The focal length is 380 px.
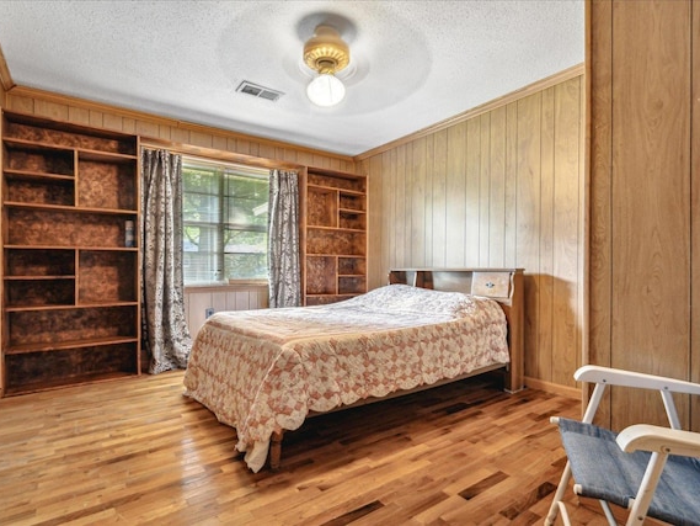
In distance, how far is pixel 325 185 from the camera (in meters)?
4.99

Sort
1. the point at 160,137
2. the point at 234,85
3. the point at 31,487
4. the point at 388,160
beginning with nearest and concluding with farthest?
the point at 31,487 → the point at 234,85 → the point at 160,137 → the point at 388,160

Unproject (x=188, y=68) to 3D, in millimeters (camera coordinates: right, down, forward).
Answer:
(-1243, -1501, 2910)

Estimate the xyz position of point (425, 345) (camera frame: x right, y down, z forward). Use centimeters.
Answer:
(51, 55, 254)

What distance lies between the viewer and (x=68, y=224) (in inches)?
138

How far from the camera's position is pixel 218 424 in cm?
244

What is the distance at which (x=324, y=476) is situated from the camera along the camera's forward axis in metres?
1.83

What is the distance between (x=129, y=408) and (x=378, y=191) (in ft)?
11.7

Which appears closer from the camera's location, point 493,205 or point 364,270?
point 493,205

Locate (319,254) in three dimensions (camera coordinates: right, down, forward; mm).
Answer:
(-391, -112, 4826)

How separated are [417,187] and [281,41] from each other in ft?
7.39

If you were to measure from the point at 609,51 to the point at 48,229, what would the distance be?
427 centimetres

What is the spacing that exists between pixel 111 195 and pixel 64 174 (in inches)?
15.7

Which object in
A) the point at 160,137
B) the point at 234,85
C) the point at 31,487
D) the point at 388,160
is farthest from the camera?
the point at 388,160

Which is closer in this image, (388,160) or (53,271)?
(53,271)

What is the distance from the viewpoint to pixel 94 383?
3.27m

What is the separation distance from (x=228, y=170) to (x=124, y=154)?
42.6 inches

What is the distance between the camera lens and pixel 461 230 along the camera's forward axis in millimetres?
3800

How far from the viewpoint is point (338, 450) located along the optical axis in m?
2.10

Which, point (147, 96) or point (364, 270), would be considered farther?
point (364, 270)

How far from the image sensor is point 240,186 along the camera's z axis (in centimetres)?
454

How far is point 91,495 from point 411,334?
184 cm

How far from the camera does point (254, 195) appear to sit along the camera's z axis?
463 centimetres
